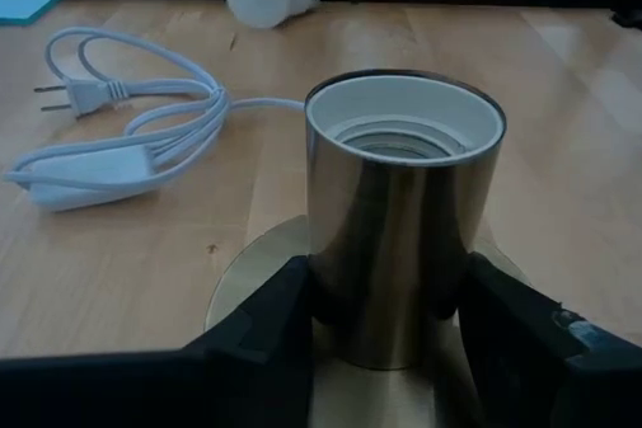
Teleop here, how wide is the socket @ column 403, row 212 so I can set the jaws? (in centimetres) About 3.5 centimetres.
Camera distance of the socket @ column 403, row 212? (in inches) 2.9 inches.
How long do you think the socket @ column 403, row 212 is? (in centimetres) Around 6.9 centimetres long.
